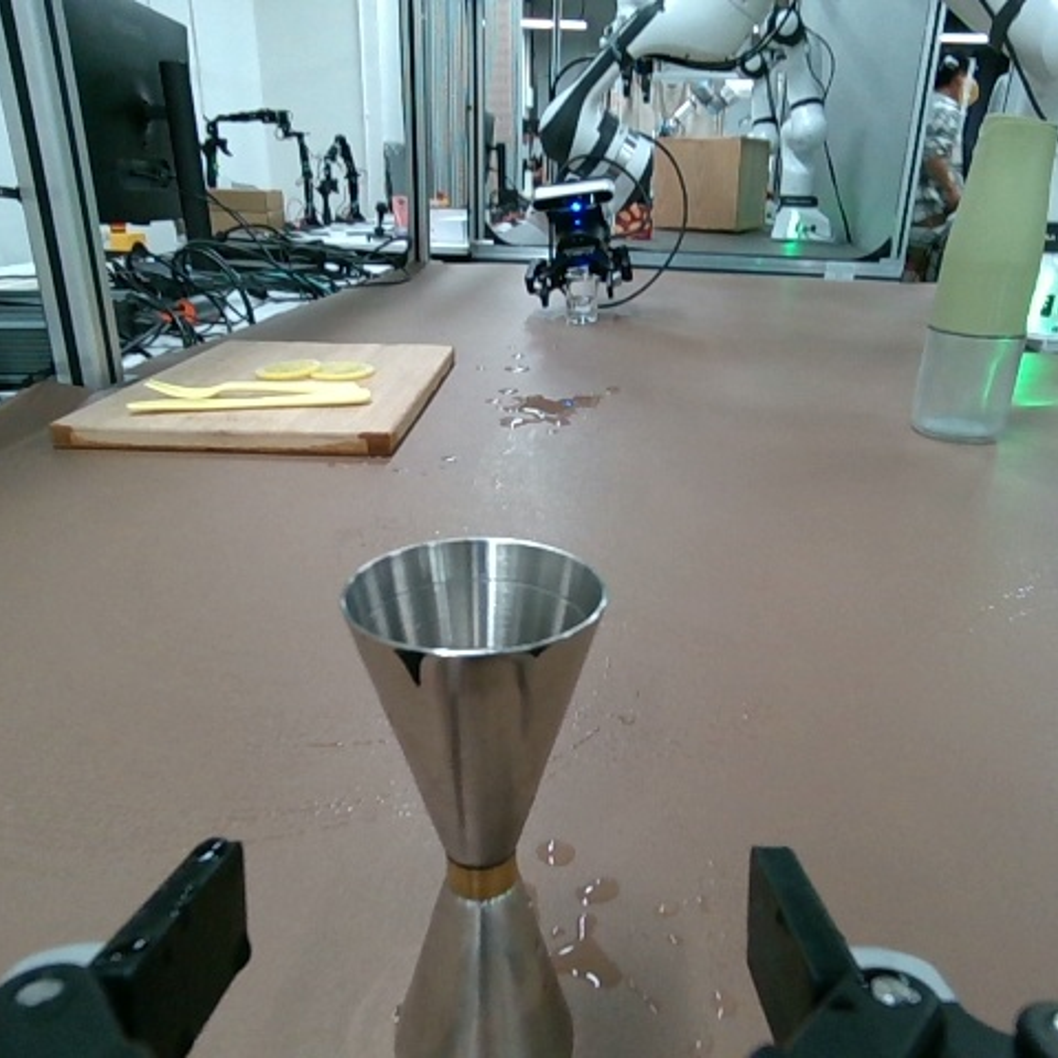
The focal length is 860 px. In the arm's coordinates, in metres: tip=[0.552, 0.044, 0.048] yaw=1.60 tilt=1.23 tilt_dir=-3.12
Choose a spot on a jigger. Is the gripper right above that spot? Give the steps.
Jigger: pixel (474, 794)
Where the gripper would land: (500, 861)
Offset right in the picture ≈ -0.004 m
Offset up in the picture ≈ -0.002 m
Picture right, in the arm's axes = (cos(yaw), sin(yaw)) = (cos(1.60), sin(1.60)) = (-0.029, 1.000)
Picture up, in the arm's axes = (-sin(yaw), cos(yaw)) = (-1.000, -0.029)
Move = offset right · picture right + offset up · picture up = -0.004 · (-0.029, 1.000) + (-0.002) · (-1.000, -0.029) = (0.002, -0.004) m
Target = tip + move = (0.552, 0.044) + (0.002, -0.004) = (0.554, 0.040) m
Distance to move = √(0.002² + (-0.004)²) = 0.004 m
Lined up (within 0.02 m)? 0.004 < 0.02, so yes
